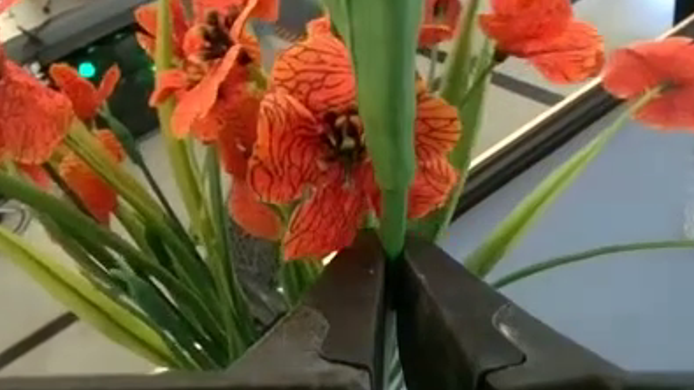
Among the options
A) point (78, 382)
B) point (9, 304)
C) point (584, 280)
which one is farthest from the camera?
point (9, 304)

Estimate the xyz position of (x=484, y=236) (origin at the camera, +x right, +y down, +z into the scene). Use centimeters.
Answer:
(10.6, 3.1, 44.6)

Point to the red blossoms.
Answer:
(331, 137)

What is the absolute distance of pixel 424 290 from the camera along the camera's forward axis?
3.17 inches

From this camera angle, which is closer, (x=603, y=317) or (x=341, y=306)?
(x=341, y=306)

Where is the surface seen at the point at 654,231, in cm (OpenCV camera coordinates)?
(21.8, 2.5, 40.8)

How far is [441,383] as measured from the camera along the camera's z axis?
7.4cm

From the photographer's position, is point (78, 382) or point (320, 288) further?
point (320, 288)

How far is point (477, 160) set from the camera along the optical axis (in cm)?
50.7

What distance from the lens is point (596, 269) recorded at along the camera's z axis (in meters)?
0.397

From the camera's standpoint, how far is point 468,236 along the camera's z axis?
451 mm

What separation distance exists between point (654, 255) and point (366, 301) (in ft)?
1.244

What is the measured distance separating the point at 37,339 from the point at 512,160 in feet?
6.222

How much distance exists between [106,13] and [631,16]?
2.235 m

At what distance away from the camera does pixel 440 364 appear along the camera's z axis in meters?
0.074

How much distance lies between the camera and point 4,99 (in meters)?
0.129

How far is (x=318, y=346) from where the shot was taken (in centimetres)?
6.4

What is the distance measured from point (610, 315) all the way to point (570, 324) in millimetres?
25

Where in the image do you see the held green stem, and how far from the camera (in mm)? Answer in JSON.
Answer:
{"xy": [375, 14], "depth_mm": 85}
